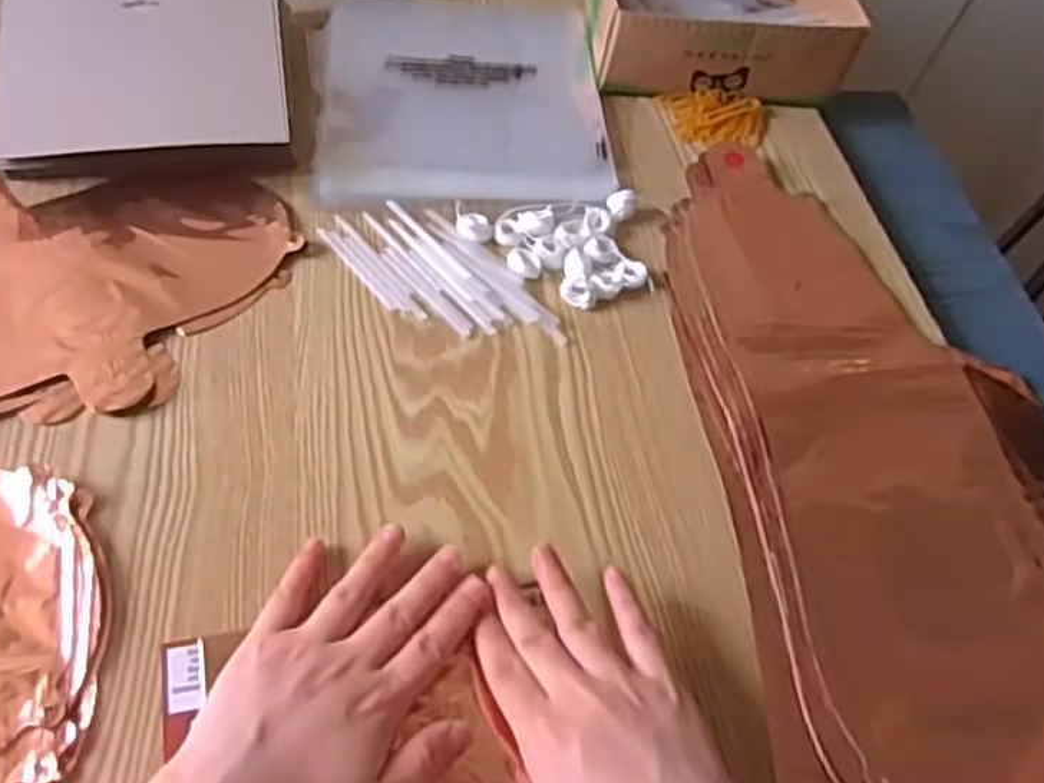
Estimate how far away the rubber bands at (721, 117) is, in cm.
64.8
